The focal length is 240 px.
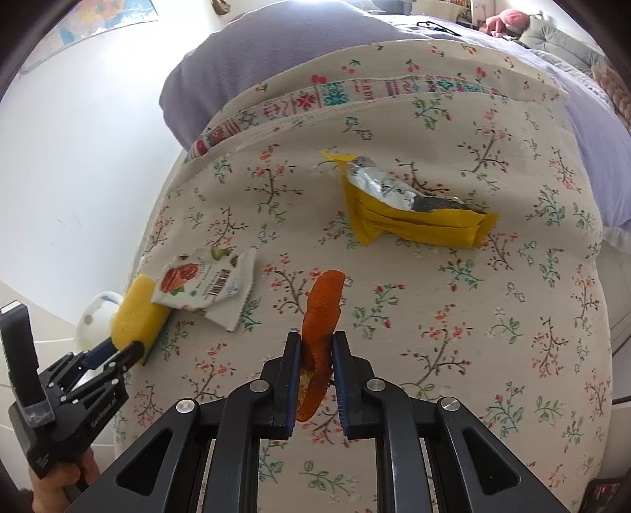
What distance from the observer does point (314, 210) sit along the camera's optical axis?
222 mm

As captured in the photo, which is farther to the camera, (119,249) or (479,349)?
(119,249)

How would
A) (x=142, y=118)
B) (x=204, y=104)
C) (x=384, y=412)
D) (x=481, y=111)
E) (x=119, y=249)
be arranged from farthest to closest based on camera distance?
(x=142, y=118), (x=119, y=249), (x=204, y=104), (x=481, y=111), (x=384, y=412)

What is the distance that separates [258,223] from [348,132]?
134 millimetres

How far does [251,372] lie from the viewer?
0.187 metres

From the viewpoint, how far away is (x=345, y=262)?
0.215 m

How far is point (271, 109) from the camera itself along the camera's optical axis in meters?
0.165

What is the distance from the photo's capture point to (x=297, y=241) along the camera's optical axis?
0.234 metres

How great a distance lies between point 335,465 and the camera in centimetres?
14.2

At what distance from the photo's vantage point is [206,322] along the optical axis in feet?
0.708

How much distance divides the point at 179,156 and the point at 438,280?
1.233 m

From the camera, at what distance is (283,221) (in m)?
0.237

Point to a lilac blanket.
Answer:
(276,51)

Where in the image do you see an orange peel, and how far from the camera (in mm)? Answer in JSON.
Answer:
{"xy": [322, 312], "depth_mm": 110}

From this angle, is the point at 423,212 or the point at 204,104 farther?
the point at 204,104

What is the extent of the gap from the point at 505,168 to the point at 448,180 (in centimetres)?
7.1

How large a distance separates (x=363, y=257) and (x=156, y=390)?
0.816 ft

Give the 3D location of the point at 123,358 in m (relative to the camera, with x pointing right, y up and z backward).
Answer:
(-0.173, -0.072, -0.157)

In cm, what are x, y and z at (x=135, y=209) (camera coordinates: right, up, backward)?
(-65.8, 24.6, -67.2)
